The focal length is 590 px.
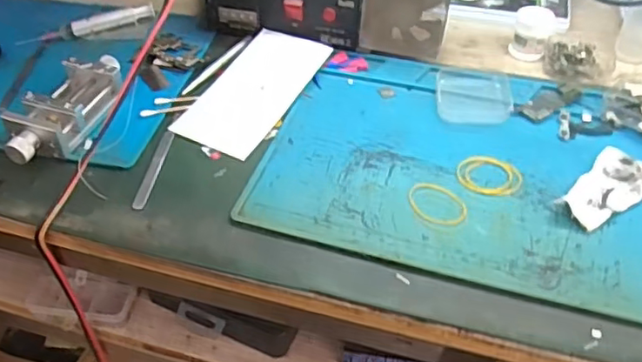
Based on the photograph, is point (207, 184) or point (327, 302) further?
point (207, 184)

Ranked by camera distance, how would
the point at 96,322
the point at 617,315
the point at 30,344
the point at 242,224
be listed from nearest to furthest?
the point at 617,315
the point at 242,224
the point at 96,322
the point at 30,344

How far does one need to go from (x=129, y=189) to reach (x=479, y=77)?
0.33 metres

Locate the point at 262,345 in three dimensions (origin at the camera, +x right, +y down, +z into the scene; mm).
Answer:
(-52, 144, 513)

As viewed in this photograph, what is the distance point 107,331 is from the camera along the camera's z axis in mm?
540

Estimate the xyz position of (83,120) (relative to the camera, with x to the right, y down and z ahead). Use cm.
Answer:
(-20.5, -5.2, 49.5)

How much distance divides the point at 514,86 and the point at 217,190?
28.8 cm

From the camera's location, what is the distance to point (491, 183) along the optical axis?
0.47 meters

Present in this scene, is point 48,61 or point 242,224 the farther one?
point 48,61

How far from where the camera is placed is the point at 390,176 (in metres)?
0.47

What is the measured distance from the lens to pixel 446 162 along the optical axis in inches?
19.14

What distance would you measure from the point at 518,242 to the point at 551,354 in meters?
0.08

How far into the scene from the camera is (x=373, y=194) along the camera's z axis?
1.506ft

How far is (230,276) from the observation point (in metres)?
0.41

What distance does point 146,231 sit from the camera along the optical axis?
1.412 ft

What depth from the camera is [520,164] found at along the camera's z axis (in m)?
0.48

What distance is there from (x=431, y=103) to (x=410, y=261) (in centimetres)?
18.1

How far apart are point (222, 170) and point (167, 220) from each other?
6.6cm

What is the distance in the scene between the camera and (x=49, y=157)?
479 mm

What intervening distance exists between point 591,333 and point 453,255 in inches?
3.79

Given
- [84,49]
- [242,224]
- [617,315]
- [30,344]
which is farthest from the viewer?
[30,344]

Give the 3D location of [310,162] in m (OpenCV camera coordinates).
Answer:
(-0.008, -0.015, 0.484)

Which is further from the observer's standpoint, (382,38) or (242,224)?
(382,38)
